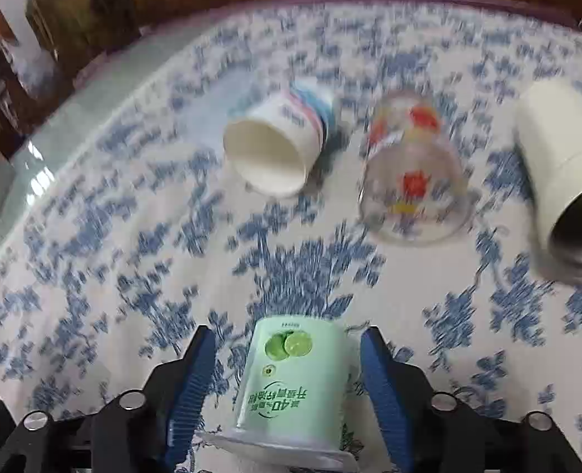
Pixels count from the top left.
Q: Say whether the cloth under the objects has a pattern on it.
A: Yes, it does.
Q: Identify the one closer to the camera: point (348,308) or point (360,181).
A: Point (348,308) is nearer.
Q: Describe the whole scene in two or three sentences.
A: Several cups are spread out on a white cloth with a blue floral pattern. A light green cup sits between two dark gripper fingers at the front, with a white cup, a clear cup with red markings and a partly visible cream cup farther back.
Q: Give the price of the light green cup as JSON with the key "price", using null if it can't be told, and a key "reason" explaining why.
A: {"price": null, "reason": "The photo can't show what the cup cost."}
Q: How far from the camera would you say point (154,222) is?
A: 11.2 inches from the camera.
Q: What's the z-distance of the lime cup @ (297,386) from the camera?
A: I'd estimate 4.9 inches.
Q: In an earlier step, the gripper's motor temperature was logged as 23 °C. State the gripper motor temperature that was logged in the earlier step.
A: The logged motor temperature was 23 °C.
